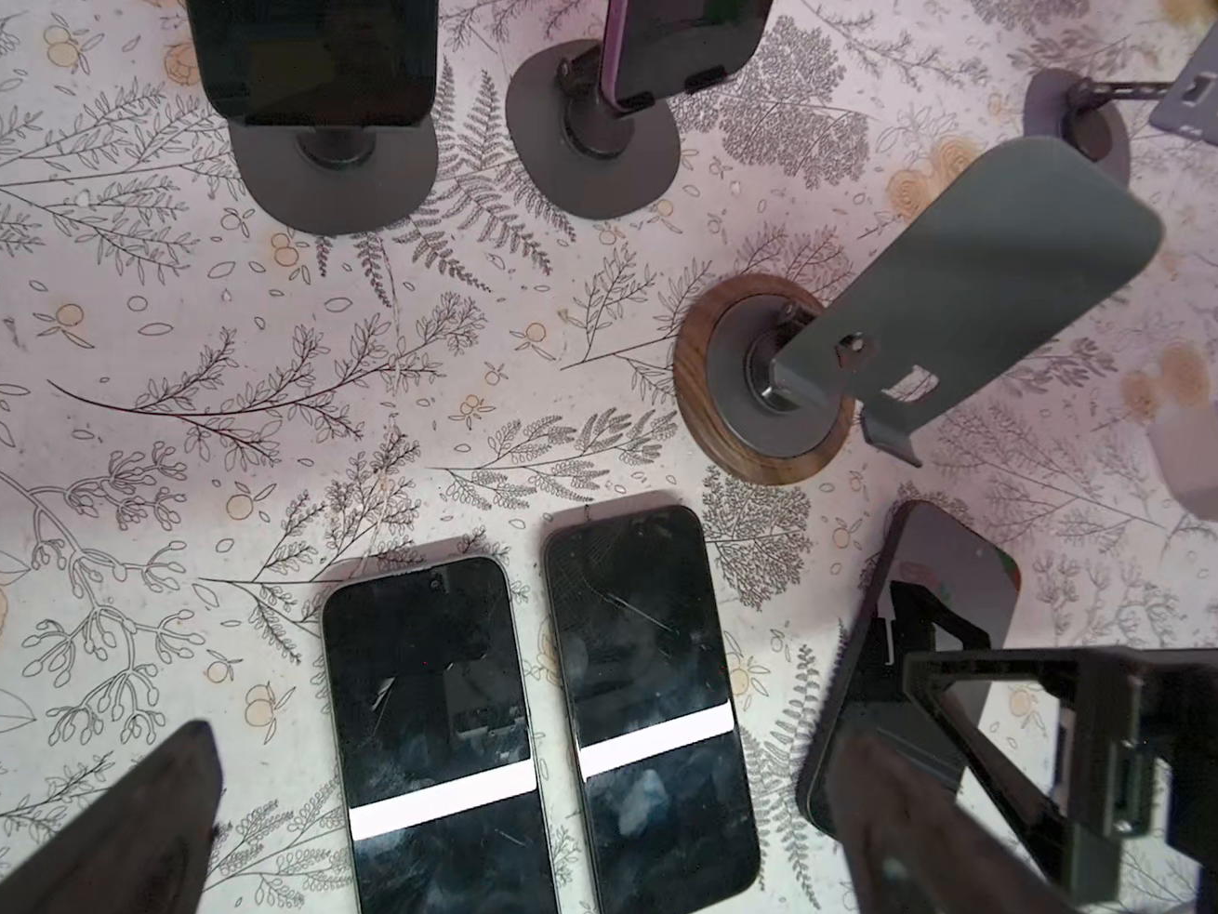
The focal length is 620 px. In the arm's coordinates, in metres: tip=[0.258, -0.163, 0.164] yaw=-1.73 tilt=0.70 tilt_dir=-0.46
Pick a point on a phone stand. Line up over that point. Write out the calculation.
Phone stand: at (600, 160)
Going straight down, the gripper lands at: (428, 623)
Offset right in the picture ≈ 0.075 m
Offset up in the picture ≈ 0.190 m
Picture right, in the arm's axes = (cos(yaw), sin(yaw)) = (cos(-1.73), sin(-1.73)) = (-0.159, -0.987)
Picture up, in the arm's axes = (-sin(yaw), cos(yaw)) = (0.987, -0.159)
Move = offset right × picture right + offset up × picture up = 0.075 × (-0.159, -0.987) + 0.190 × (0.987, -0.159) = (0.176, -0.104) m
Target = tip + move = (0.258, -0.163) + (0.176, -0.104) = (0.434, -0.267) m
Length of the move = √(0.176² + (-0.104)²) = 0.204 m
Lined up already (within 0.02 m)? 0.204 ≥ 0.02, so no
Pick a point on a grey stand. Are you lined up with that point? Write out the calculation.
Grey stand: at (334, 179)
Going straight down, the gripper lands at: (428, 623)
Offset right in the picture ≈ -0.043 m
Offset up in the picture ≈ 0.166 m
Picture right, in the arm's axes = (cos(yaw), sin(yaw)) = (cos(-1.73), sin(-1.73)) = (-0.159, -0.987)
Picture up, in the arm's axes = (-sin(yaw), cos(yaw)) = (0.987, -0.159)
Move = offset right × picture right + offset up × picture up = -0.043 × (-0.159, -0.987) + 0.166 × (0.987, -0.159) = (0.171, 0.016) m
Target = tip + move = (0.258, -0.163) + (0.171, 0.016) = (0.429, -0.147) m
Length of the move = √(0.171² + 0.016²) = 0.172 m
Lined up (within 0.02 m)? 0.172 ≥ 0.02, so no
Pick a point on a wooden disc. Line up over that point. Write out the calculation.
Wooden disc: at (761, 470)
Going straight down, the gripper lands at: (428, 623)
Offset right in the picture ≈ 0.148 m
Offset up in the picture ≈ 0.055 m
Picture right, in the arm's axes = (cos(yaw), sin(yaw)) = (cos(-1.73), sin(-1.73)) = (-0.159, -0.987)
Picture up, in the arm's axes = (-sin(yaw), cos(yaw)) = (0.987, -0.159)
Move = offset right × picture right + offset up × picture up = 0.148 × (-0.159, -0.987) + 0.055 × (0.987, -0.159) = (0.031, -0.155) m
Target = tip + move = (0.258, -0.163) + (0.031, -0.155) = (0.289, -0.318) m
Length of the move = √(0.031² + (-0.155)²) = 0.158 m
Lined up already (within 0.02 m)? 0.158 ≥ 0.02, so no
